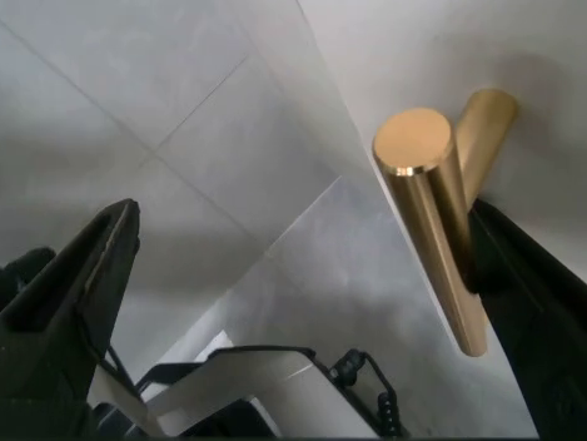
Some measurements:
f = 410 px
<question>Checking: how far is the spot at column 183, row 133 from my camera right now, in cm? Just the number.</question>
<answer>59.4</answer>
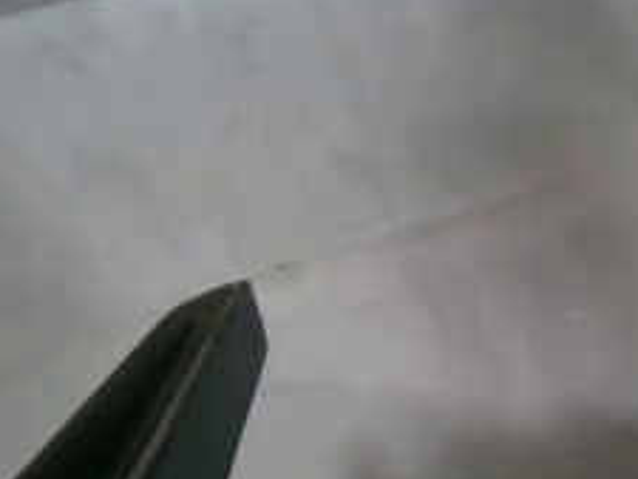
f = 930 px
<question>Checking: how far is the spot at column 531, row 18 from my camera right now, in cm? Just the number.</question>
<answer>77.5</answer>
